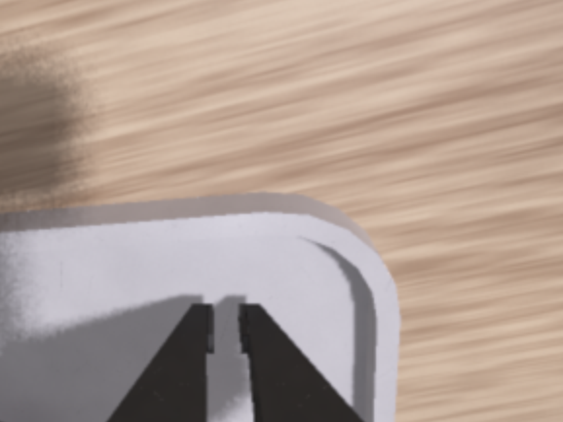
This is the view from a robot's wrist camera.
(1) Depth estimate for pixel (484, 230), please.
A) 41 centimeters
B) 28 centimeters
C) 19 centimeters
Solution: C
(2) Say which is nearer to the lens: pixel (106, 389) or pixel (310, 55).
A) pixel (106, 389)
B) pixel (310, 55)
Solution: B
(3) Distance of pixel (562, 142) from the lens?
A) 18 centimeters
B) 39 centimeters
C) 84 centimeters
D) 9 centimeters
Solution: A
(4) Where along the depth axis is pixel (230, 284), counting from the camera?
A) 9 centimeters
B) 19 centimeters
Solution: B
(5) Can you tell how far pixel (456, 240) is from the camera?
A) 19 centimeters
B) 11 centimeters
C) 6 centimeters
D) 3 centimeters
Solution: A
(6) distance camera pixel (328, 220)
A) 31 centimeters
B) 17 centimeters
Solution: B
